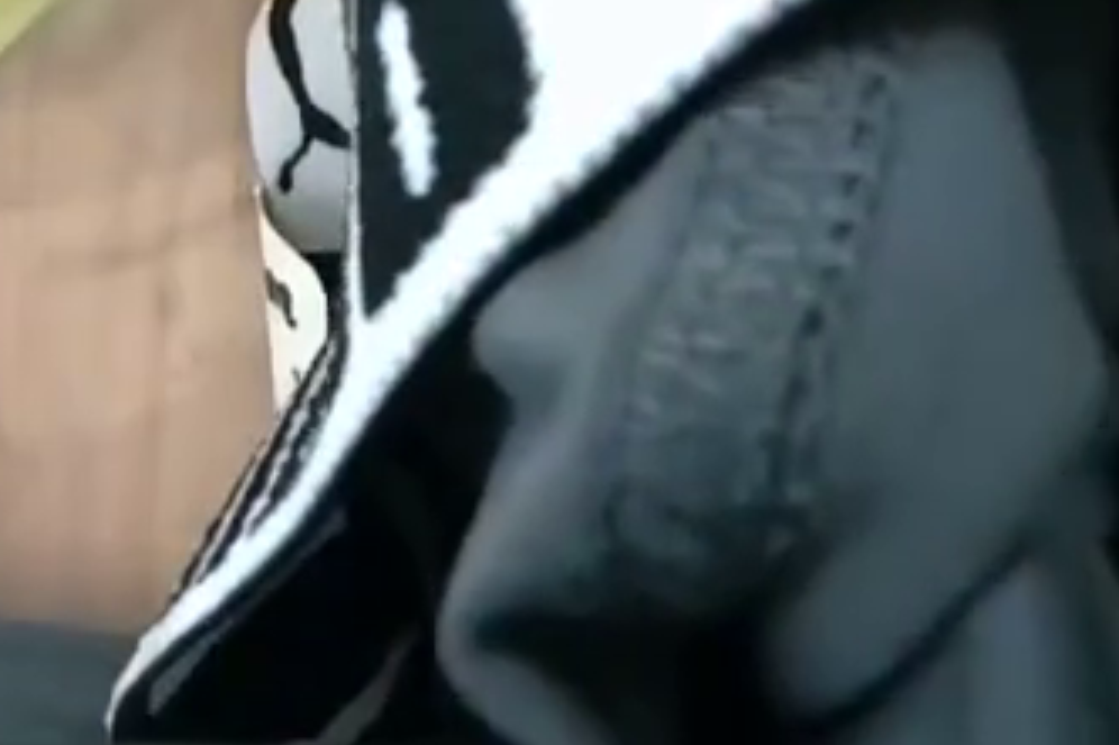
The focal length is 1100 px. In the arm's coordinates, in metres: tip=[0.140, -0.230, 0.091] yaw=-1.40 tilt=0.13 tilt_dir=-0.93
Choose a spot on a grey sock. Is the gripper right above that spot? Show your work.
Grey sock: pixel (807, 503)
Going straight down, the gripper lands at: (709, 292)
Gap right in the picture ≈ -0.009 m (measured in the arm's xy plane; from this camera angle, the point appears right of the landing spot)
Gap up in the picture ≈ 0.024 m (measured in the arm's xy plane; from this camera angle, the point appears below the landing spot)
Picture right, in the arm's axes = (cos(yaw), sin(yaw)) = (cos(-1.40), sin(-1.40)) = (0.170, -0.985)
Picture up, in the arm's axes = (-sin(yaw), cos(yaw)) = (0.985, 0.170)
Move = gap right × picture right + gap up × picture up = -0.009 × (0.170, -0.985) + 0.024 × (0.985, 0.170) = (0.022, 0.013) m
Target = tip + move = (0.140, -0.230) + (0.022, 0.013) = (0.162, -0.217) m
Length of the move = √(0.022² + 0.013²) = 0.026 m
Lined up (within 0.02 m)? 0.026 ≥ 0.02, so no
